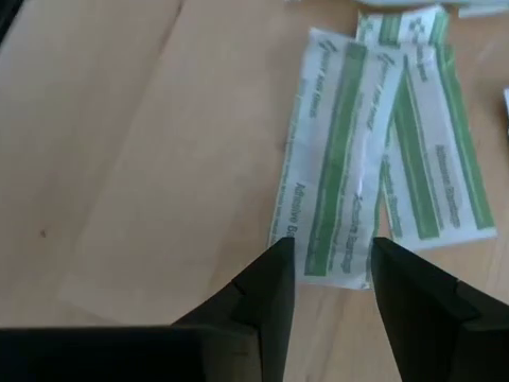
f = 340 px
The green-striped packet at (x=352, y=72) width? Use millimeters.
That'd be about 32 millimeters.

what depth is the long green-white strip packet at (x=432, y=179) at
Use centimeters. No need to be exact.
Estimated at 12 centimeters.

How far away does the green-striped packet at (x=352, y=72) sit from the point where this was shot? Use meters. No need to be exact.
I'd estimate 0.12 meters.

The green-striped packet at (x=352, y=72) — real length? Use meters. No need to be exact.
About 0.09 meters, I think.

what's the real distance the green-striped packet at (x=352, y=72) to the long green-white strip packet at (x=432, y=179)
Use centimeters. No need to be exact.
Around 5 centimeters, point to point.

